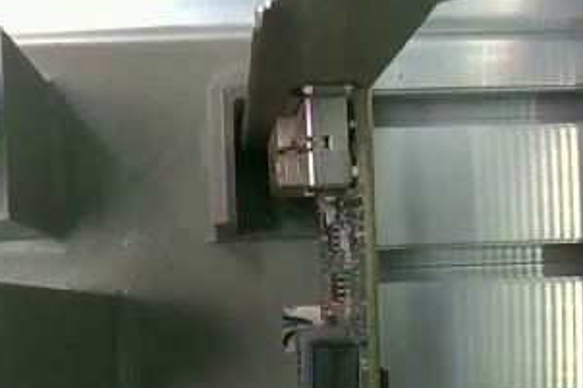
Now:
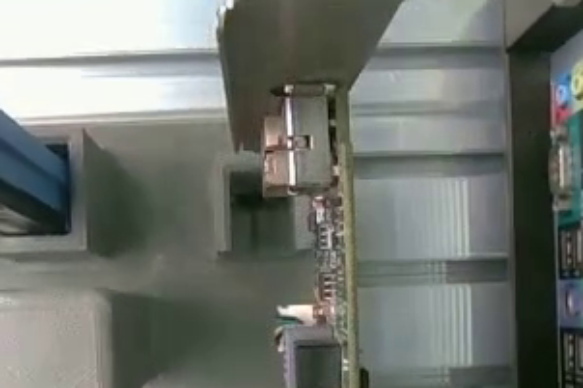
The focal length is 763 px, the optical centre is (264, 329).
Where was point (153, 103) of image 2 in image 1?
[123, 14]
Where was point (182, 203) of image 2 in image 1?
[165, 158]
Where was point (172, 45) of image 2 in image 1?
out of view
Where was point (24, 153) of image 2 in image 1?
out of view
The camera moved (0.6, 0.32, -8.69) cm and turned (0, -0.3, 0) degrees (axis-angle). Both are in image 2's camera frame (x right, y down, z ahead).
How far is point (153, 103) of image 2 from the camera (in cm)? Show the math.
In image 1: (123, 14)
Lens distortion: small
With the camera's turn undone = (123, 14) rotated by (0, 0.3, 0) degrees = (127, 14)
Disparity in y = 14 - 103 = -89 px
Pixels from centre = 14 - 329 = -315 px
Depth = (focal length · move down - pixels from centre · move ahead) / disparity = (763 · 0.32 - (-315) · (-8.69)) / (-89) = (244.16 - 2737.35) / (-89) = -2493.19 / (-89) = 28.0 cm
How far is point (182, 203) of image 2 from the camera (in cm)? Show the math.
In image 1: (165, 158)
Lens distortion: small
With the camera's turn undone = (165, 158) rotated by (0, 0.3, 0) degrees = (169, 158)
Disparity in y = 158 - 203 = -45 px
Pixels from centre = 158 - 329 = -171 px
Depth = (focal length · move down - pixels from centre · move ahead) / disparity = (763 · 0.32 - (-171) · (-8.69)) / (-45) = (244.16 - 1485.99) / (-45) = -1241.83 / (-45) = 27.6 cm
